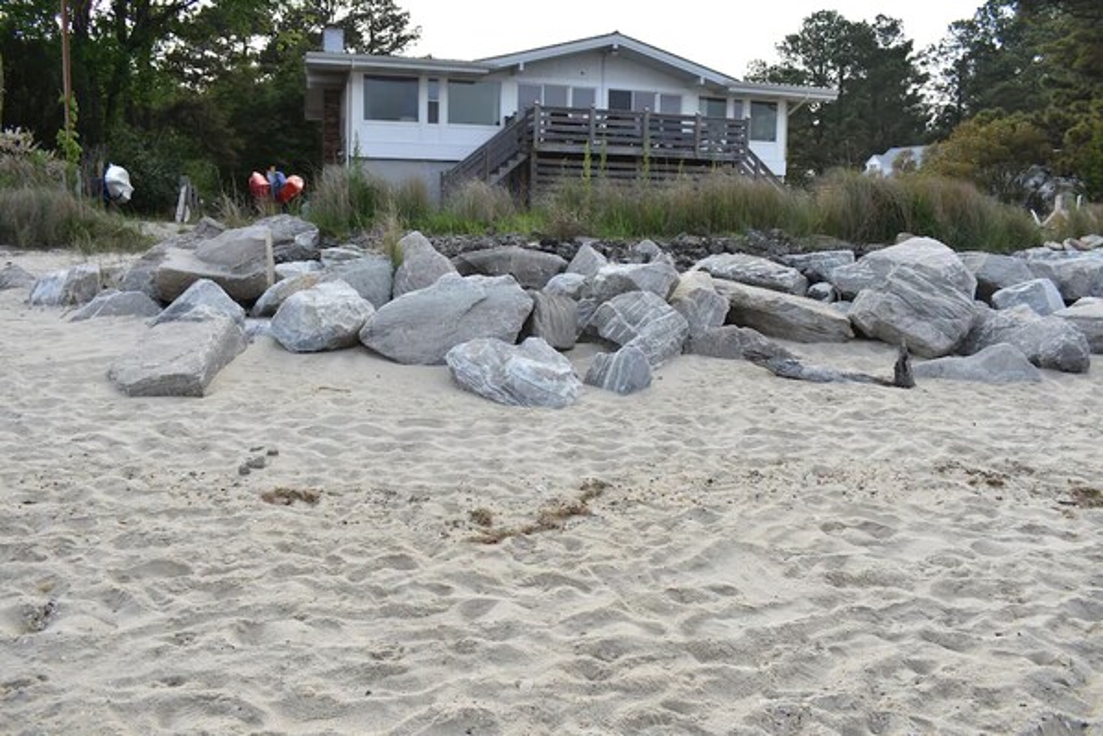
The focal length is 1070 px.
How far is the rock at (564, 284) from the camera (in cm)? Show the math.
Opposite edges: (549, 280), (584, 288)
Real size ≈ 29.0 cm
Size in the image = sqrt((584 - 549)^2 + (288 - 280)^2) = 36 px
Distance = focal length * real size / size in the image = 1070 * 29.0 / 36 = 861.9 cm
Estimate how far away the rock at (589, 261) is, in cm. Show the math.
Opposite edges: (589, 243), (570, 273)
Real size ≈ 30.1 cm
Size in the image = sqrt((589 - 570)^2 + (273 - 243)^2) = 36 px
Distance = focal length * real size / size in the image = 1070 * 30.1 / 36 = 894.6 cm
